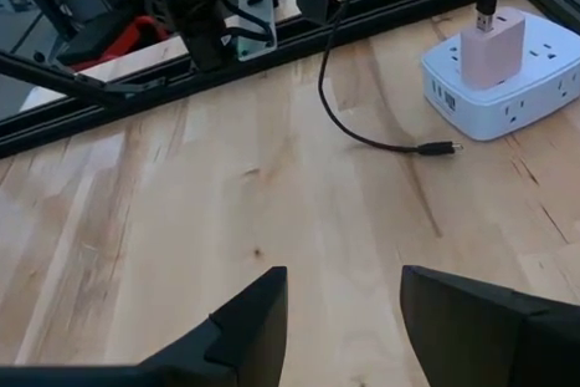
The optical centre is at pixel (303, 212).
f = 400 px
Q: In centimeters, how far is the white power strip from the fingertips along x, y and z, given camera axes x forward, y left, z up? Positive values mean it lies in that axis's positive direction from the fingertips.
A: (19.7, -13.1, 9.5)
